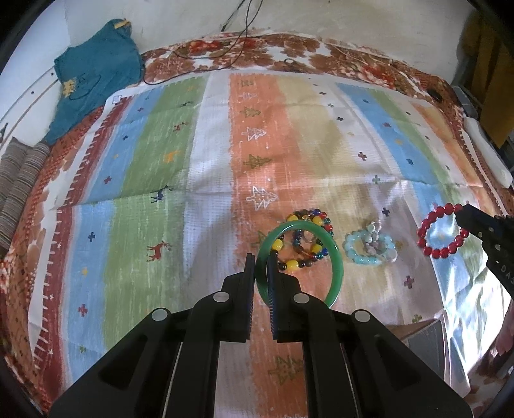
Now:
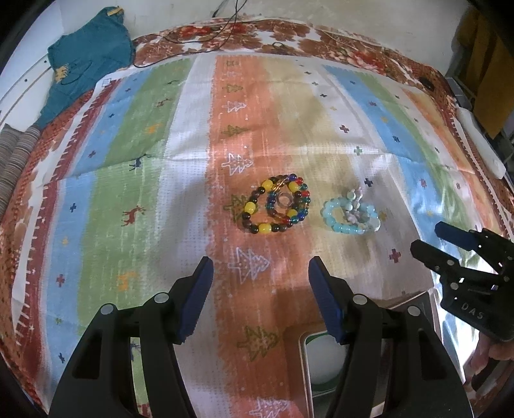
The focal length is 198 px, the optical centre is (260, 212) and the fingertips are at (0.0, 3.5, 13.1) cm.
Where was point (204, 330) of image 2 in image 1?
[238, 361]
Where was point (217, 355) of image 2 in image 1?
[249, 381]
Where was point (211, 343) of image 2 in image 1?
[244, 372]
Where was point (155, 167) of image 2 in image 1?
[178, 201]
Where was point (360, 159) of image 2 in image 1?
[378, 188]
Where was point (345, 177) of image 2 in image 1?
[364, 209]
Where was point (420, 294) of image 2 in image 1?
[433, 322]
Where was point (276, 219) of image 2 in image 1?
[302, 255]
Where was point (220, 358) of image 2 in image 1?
[253, 383]
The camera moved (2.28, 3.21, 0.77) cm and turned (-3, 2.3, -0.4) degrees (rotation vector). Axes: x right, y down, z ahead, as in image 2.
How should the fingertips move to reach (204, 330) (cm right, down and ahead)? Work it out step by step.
Same point in image 1: (238, 361)
Lens distortion: too large to triangulate
Estimated depth ~ 16.0 cm
Right of the camera ~ -5.3 cm
Down from the camera ~ 11.3 cm
Offset = (right, down, depth) - fingertips = (-5.3, 11.3, 16.0) - (0.0, 3.5, 13.1) = (-5.3, 7.8, 2.9) cm
Would the fingertips close on that exact spot? no
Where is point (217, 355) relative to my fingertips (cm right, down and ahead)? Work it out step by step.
Same point in image 1: (249, 381)
Lens distortion: too large to triangulate
Estimated depth ~ 15.0 cm
Right of the camera ~ -4.2 cm
Down from the camera ~ 13.7 cm
Offset = (right, down, depth) - fingertips = (-4.2, 13.7, 15.0) - (0.0, 3.5, 13.1) = (-4.2, 10.2, 1.9) cm
Would the fingertips close on that exact spot? no
